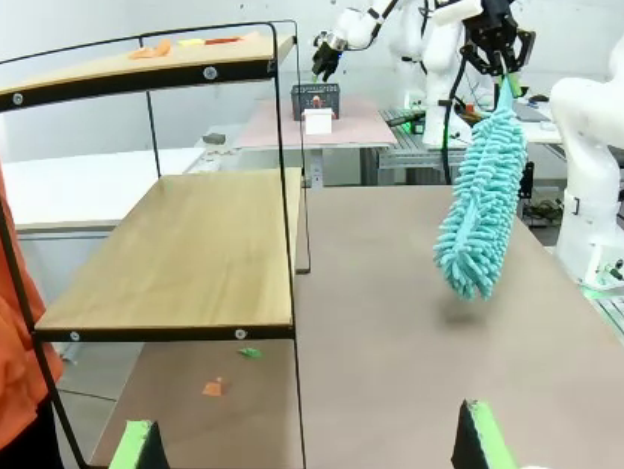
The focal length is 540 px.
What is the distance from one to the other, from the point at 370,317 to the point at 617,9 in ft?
12.913

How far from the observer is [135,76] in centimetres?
30.1

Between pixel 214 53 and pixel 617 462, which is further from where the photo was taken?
pixel 617 462

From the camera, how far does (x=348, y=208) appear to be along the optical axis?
3.422ft

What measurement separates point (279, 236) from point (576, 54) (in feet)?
12.623

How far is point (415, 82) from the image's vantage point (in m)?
2.751

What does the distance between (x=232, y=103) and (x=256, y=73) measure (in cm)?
332.4

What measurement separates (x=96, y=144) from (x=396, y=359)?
2370 mm

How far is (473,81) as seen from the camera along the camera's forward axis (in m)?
2.906

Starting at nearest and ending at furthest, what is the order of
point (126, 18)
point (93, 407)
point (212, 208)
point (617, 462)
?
point (617, 462) → point (212, 208) → point (93, 407) → point (126, 18)

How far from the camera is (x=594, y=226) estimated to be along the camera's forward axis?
951 millimetres

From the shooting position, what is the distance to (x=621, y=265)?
3.192 ft

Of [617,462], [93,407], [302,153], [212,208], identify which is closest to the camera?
[617,462]

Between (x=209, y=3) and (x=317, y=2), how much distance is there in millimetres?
723

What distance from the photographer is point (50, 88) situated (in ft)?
0.987

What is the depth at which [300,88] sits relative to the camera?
2.202 meters

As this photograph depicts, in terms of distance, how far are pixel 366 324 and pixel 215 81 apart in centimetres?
43.0

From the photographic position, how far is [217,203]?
611mm

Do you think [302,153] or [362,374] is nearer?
[362,374]

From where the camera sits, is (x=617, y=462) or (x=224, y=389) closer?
(x=617, y=462)

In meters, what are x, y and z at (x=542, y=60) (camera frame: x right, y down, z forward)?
(1.678, -1.261, 3.544)

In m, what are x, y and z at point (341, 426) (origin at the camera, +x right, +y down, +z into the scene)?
(0.030, 0.182, 0.494)

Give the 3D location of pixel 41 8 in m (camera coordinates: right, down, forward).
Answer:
(-1.134, -0.987, 1.971)
